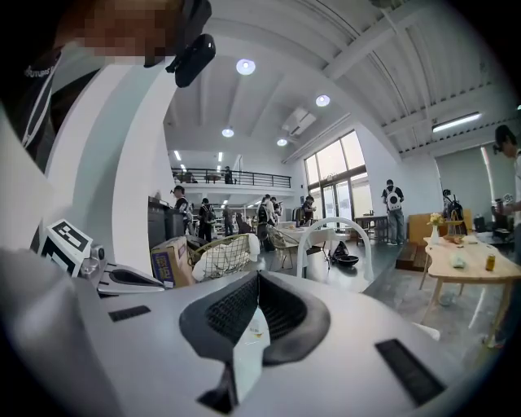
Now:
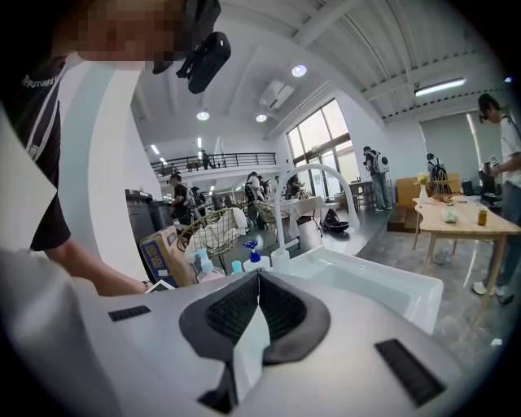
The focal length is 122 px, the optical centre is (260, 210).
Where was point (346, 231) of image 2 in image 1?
[354, 266]
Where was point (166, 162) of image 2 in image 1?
[186, 170]
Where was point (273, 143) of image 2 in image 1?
[290, 167]
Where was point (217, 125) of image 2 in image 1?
[240, 143]
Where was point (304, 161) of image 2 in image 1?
[319, 189]
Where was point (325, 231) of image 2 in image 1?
[333, 264]
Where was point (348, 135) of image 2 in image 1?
[364, 167]
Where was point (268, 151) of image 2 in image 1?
[284, 174]
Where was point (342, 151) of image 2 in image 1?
[357, 182]
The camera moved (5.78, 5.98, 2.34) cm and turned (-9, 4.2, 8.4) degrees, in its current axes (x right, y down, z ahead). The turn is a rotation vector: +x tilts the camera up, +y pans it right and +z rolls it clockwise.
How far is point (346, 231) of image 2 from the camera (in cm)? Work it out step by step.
Same point in image 1: (354, 266)
Lens distortion: too large to triangulate
Depth by eye: about 178.3 cm
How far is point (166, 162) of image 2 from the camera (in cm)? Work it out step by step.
Same point in image 1: (186, 170)
Lens distortion: too large to triangulate
Depth by eye: about 484.8 cm
